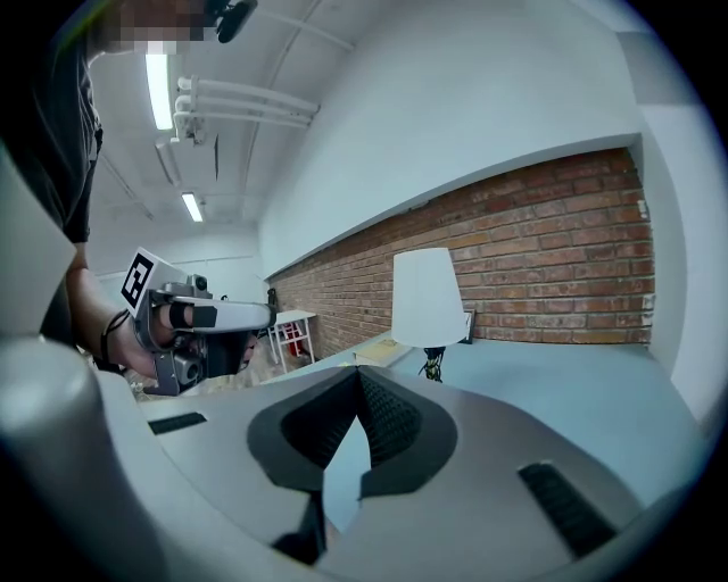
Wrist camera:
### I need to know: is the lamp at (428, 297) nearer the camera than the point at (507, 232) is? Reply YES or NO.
YES

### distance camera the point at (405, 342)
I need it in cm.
31.4 cm

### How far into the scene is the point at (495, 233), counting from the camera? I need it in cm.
58.3 cm

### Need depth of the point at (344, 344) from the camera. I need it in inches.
64.5 in

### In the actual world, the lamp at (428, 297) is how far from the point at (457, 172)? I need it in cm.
56.7 cm

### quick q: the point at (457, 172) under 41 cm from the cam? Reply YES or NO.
NO

